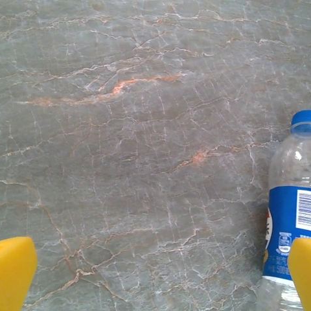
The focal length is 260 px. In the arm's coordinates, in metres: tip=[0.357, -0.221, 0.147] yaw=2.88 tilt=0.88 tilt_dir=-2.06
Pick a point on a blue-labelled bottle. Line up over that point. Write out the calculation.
Blue-labelled bottle: pixel (304, 207)
Spot straight below the gripper: (124, 257)
Error right in the image ≈ 0.143 m
Error up in the image ≈ 0.036 m
Image right, in the arm's axes = (cos(yaw), sin(yaw)) = (cos(2.88), sin(2.88)) = (-0.966, 0.259)
Image up, in the arm's axes = (-sin(yaw), cos(yaw)) = (-0.259, -0.966)
Move = error right * image right + error up * image up = 0.143 * (-0.966, 0.259) + 0.036 * (-0.259, -0.966) = (-0.147, 0.002) m
New position = tip + move = (0.357, -0.221) + (-0.147, 0.002) = (0.210, -0.219) m
Distance to move = sqrt((-0.147)^2 + 0.002^2) = 0.147 m
Already lined up (within 0.02 m)? 0.147 >= 0.02, so no
